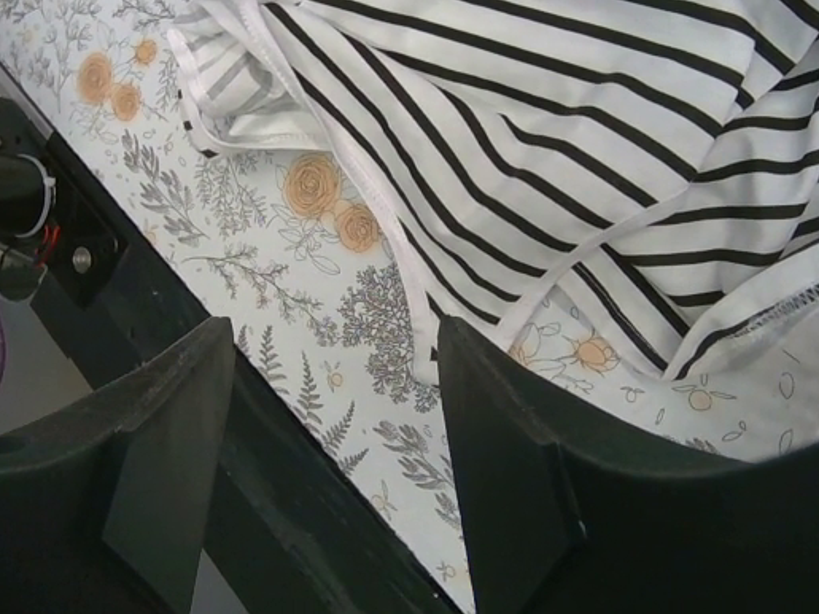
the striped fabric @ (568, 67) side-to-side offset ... right: 0.102 meters
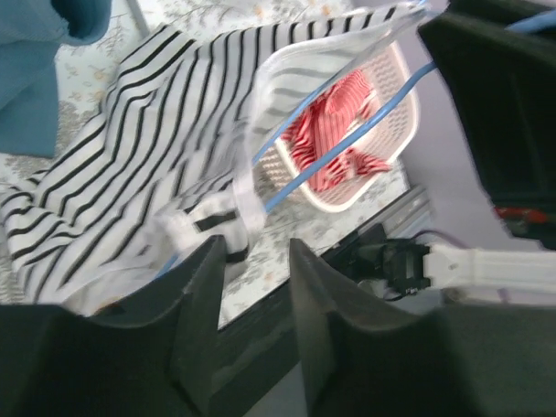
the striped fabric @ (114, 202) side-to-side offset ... left: 0.146 meters
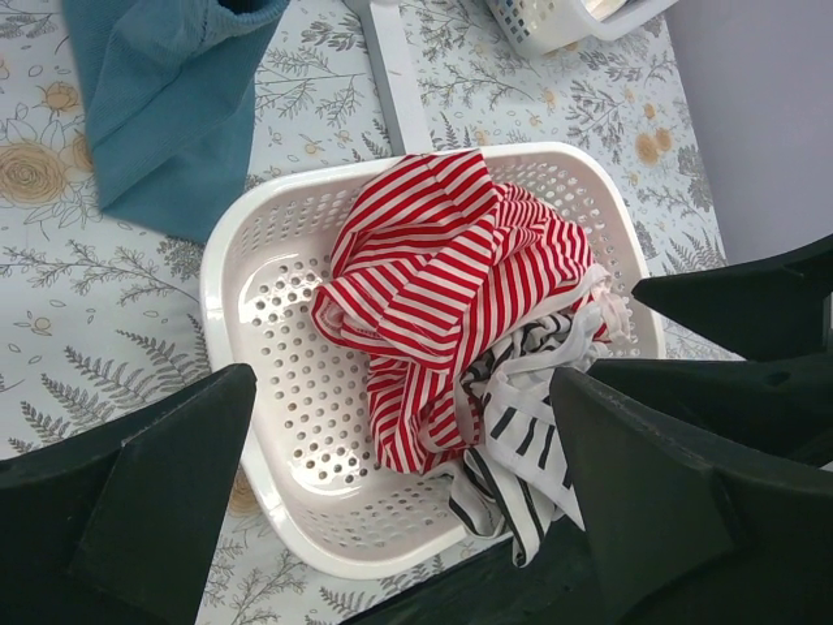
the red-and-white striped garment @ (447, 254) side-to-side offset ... right: 0.024 meters
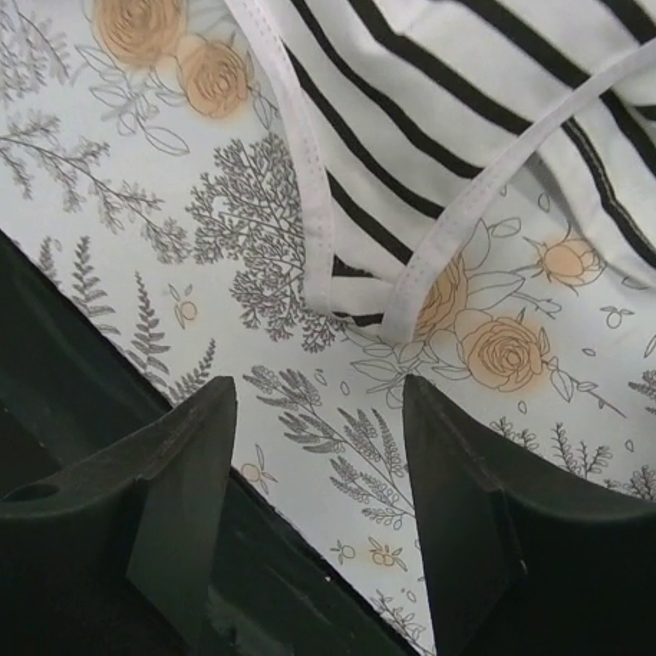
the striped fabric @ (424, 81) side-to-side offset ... right: 0.028 meters
